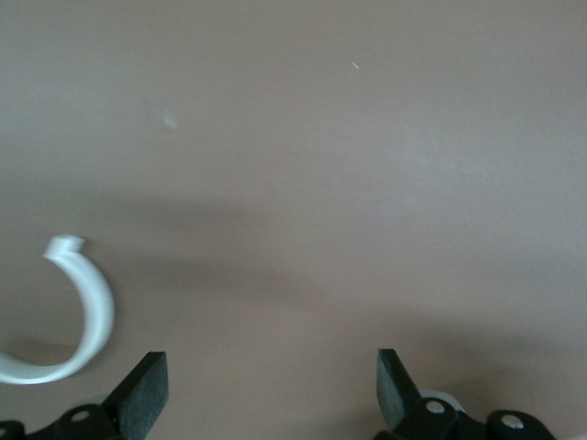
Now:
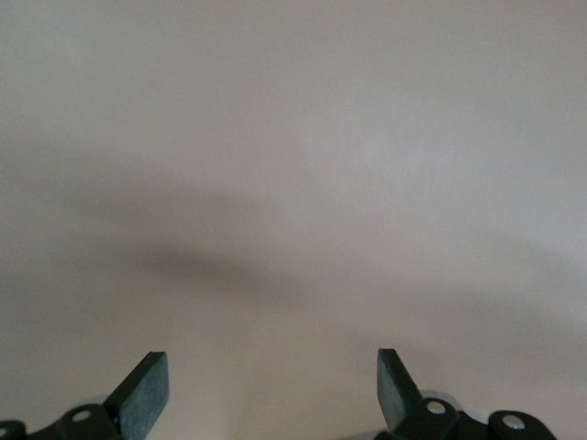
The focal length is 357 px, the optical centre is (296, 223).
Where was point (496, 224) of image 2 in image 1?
[565, 296]
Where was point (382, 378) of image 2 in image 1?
on the gripper
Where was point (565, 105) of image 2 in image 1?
out of view
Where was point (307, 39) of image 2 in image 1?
[386, 187]
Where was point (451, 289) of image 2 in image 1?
[536, 355]
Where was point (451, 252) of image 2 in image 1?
[530, 326]
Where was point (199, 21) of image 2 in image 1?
[303, 191]
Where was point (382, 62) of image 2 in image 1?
[447, 191]
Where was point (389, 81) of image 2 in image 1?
[455, 204]
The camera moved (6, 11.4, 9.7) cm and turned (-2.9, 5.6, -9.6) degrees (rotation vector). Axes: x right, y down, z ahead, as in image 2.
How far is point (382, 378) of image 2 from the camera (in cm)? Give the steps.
Same point in image 1: it moves with the camera, so can't triangulate
Depth by eye ≈ 13.8 cm
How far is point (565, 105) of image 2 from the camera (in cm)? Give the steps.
Same point in image 1: out of view, so can't triangulate
Depth by eye ≈ 34.0 cm
